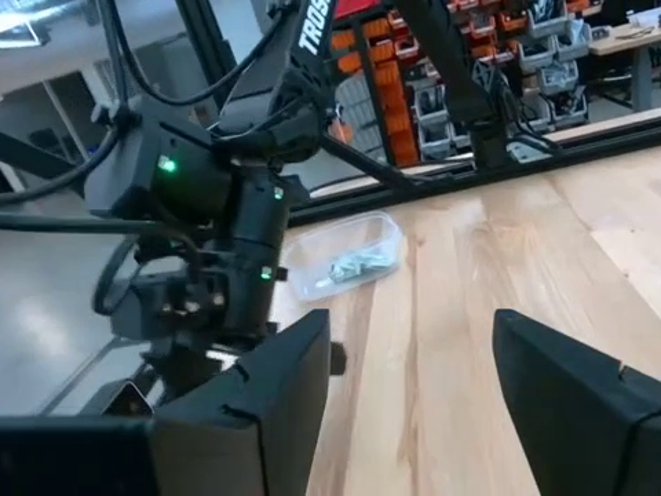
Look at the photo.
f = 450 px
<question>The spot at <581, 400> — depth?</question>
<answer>That's 6.6 cm.</answer>
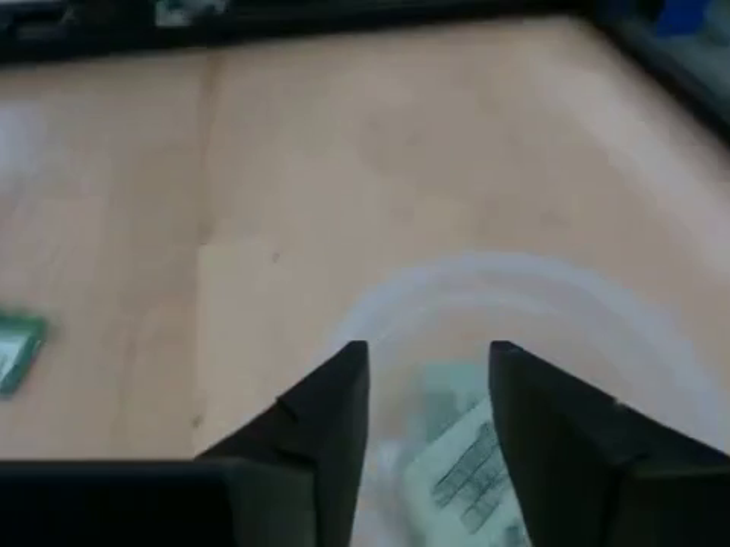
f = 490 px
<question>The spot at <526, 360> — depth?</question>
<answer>That's 9.2 cm.</answer>
